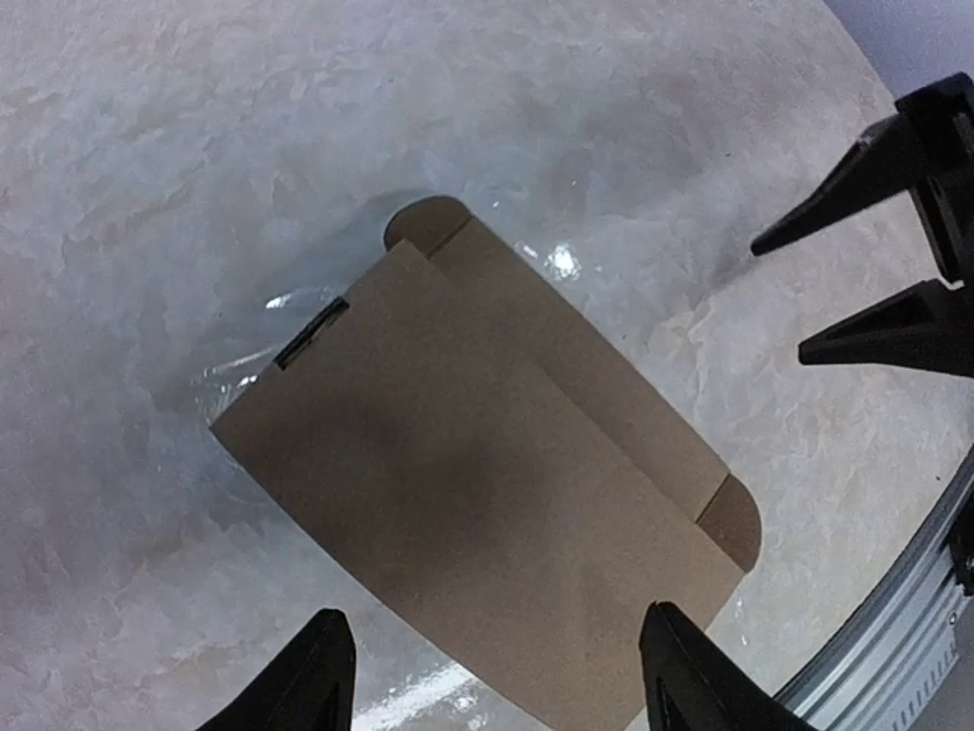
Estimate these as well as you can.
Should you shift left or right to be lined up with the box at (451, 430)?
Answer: left
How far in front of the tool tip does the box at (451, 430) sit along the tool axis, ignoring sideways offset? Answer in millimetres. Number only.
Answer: 81
